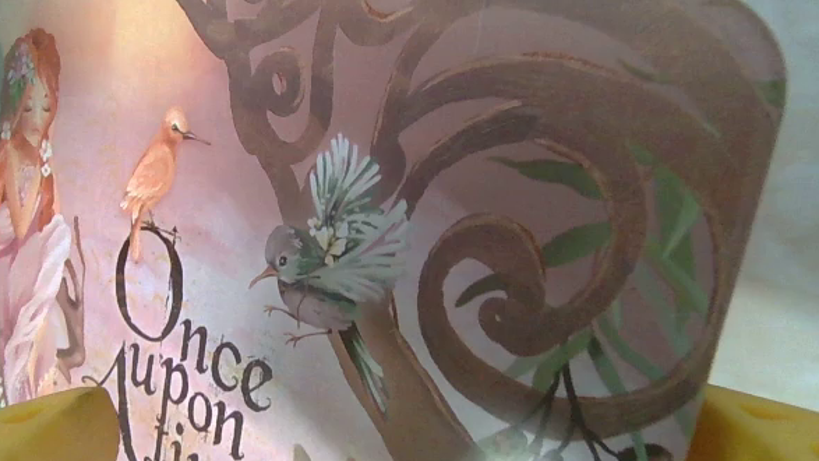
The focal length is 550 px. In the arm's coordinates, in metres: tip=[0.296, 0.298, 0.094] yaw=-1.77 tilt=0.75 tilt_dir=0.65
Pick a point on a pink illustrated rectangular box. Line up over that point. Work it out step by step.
Pink illustrated rectangular box: pixel (385, 246)
Where the gripper would land: (387, 414)
Error right in the picture ≈ 0.003 m
Error up in the picture ≈ 0.028 m
Picture right, in the arm's axes = (cos(yaw), sin(yaw)) = (cos(-1.77), sin(-1.77)) = (-0.198, -0.980)
Picture up, in the arm's axes = (-sin(yaw), cos(yaw)) = (0.980, -0.198)
Move = error right × picture right + error up × picture up = 0.003 × (-0.198, -0.980) + 0.028 × (0.980, -0.198) = (0.027, -0.008) m
Goal = tip + move = (0.296, 0.298) + (0.027, -0.008) = (0.323, 0.290) m
Distance to move = √(0.027² + (-0.008)²) = 0.028 m
Already lined up (within 0.02 m)? 0.028 ≥ 0.02, so no
